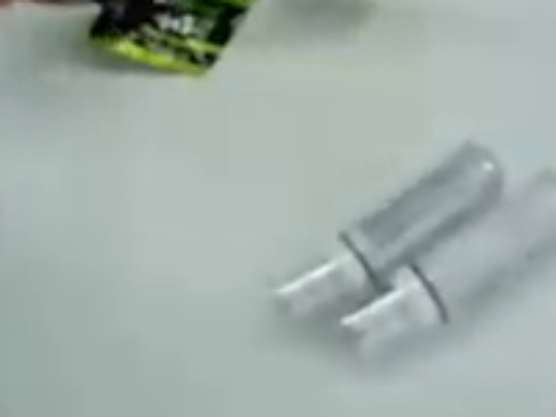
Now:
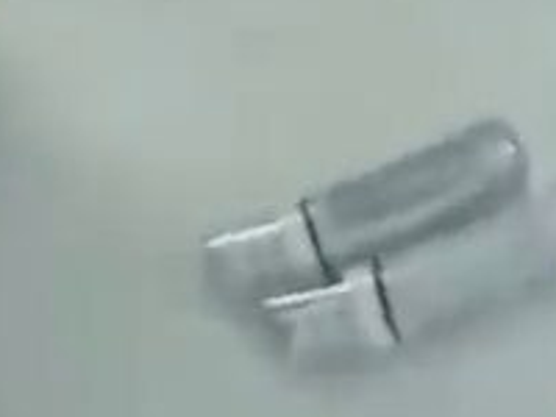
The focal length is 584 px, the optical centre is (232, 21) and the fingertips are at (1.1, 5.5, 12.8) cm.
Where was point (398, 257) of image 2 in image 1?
[430, 258]
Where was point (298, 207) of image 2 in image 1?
[342, 242]
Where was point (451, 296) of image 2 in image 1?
[475, 276]
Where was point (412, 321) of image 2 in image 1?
[454, 301]
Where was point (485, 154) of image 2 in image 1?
[471, 173]
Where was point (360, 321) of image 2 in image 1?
[416, 310]
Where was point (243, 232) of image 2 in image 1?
[308, 275]
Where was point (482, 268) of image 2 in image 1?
[494, 255]
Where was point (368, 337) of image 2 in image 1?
[423, 324]
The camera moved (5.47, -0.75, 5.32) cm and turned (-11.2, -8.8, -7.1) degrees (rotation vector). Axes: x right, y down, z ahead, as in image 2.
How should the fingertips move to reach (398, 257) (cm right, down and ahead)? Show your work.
Same point in image 1: (430, 258)
Lens distortion: too large to triangulate
Depth by eye ≈ 17.4 cm
Right of the camera ≈ 5.4 cm
Down from the camera ≈ 7.7 cm
From the fingertips = (right, down, depth) - fingertips = (5.4, 7.7, 17.4) - (1.1, 5.5, 12.8) = (4.3, 2.2, 4.6) cm
Between the fingers? no
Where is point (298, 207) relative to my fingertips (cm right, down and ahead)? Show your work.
Same point in image 1: (342, 242)
Lens distortion: significant, but it mostly cancels in the depth
Without the rotation = (342, 242) rotated by (11.2, 8.8, 7.1) degrees = (408, 142)
Disparity in x = 408 - 298 = 110 px
Pixels from centre = 408 - 232 = 176 px
Depth = (focal length · move right - pixels from centre · move ahead) / disparity = (584 · 5.47 - 176 · 5.32) / 110 = (3194.48 - 936.32) / 110 = 2258.16 / 110 = 20.5 cm
Right of the camera ≈ 2.4 cm
Down from the camera ≈ 6.8 cm
From the fingertips = (right, down, depth) - fingertips = (2.4, 6.8, 20.5) - (1.1, 5.5, 12.8) = (1.3, 1.3, 7.7) cm
Between the fingers? no
